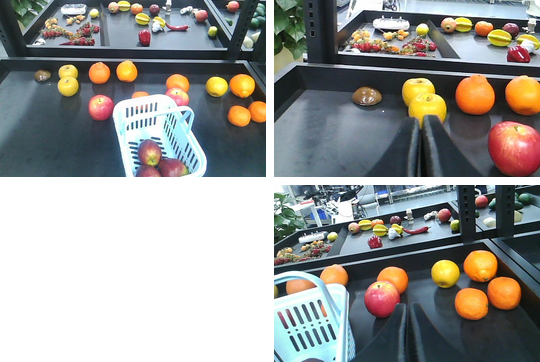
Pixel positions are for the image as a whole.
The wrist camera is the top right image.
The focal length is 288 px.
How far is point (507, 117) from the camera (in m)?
0.731
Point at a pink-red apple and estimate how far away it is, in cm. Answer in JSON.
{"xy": [516, 149], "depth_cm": 48.9}
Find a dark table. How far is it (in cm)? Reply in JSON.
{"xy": [310, 152], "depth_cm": 52.9}
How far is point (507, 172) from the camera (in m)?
0.502
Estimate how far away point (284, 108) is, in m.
0.665
